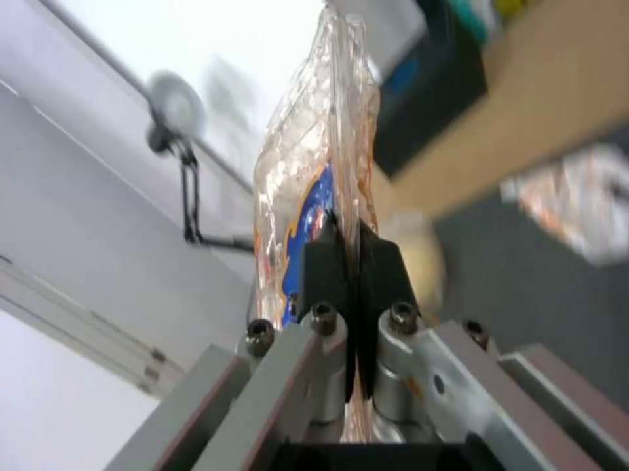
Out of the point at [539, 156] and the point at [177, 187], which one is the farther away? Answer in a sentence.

The point at [177, 187] is further away.

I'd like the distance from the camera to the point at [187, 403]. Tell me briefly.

About 6.8 cm from the camera.

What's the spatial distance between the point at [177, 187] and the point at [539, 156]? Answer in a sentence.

I get 107.4 cm.

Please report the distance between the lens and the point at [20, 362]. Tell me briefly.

Around 84.5 cm.

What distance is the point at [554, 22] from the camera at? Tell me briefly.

Estimated at 40.7 cm.

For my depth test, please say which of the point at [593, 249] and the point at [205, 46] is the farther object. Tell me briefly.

The point at [205, 46], by depth.

